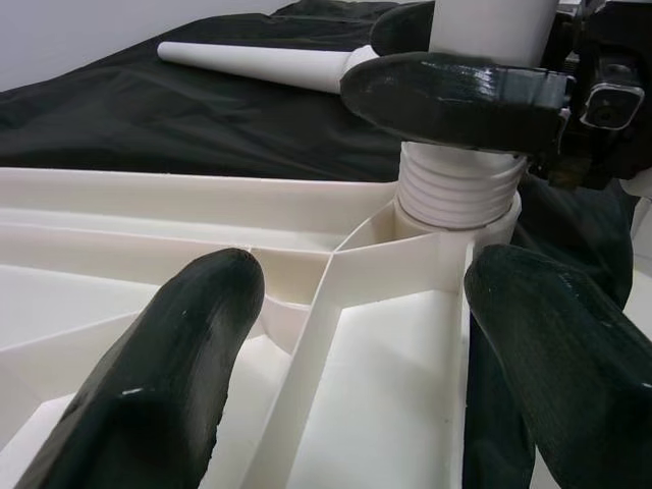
The depth of pixel column 151, row 202 is 243 mm.
The distance between the lens and pixel column 559, row 172 is 125 mm.
The distance from the camera to pixel column 409, row 309 is 178 mm.
Of pixel column 127, row 113 and pixel column 394, row 473, the shallower in depth is pixel column 394, row 473.
Relative to the camera, pixel column 592, row 41 sits at a depth of 110 mm.
The range from the camera to pixel column 62, row 78 is 497 mm.
The vector from pixel column 394, row 473 to pixel column 62, row 78 has a length of 565 mm.
